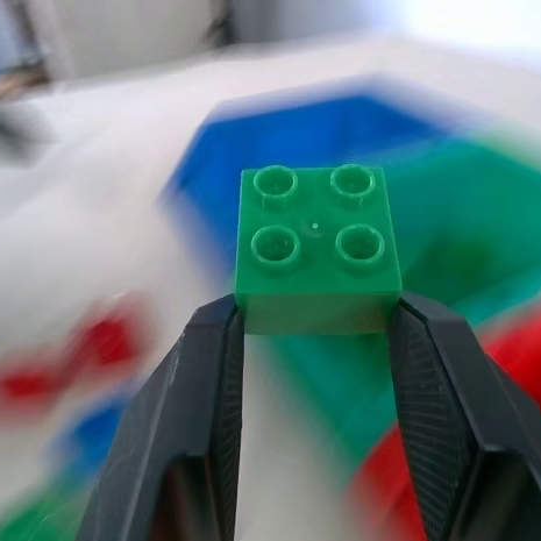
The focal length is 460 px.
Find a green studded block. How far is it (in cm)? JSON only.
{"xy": [318, 248], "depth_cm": 9.3}
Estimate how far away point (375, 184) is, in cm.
9.9
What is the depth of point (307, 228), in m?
0.096
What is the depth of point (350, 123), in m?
0.358
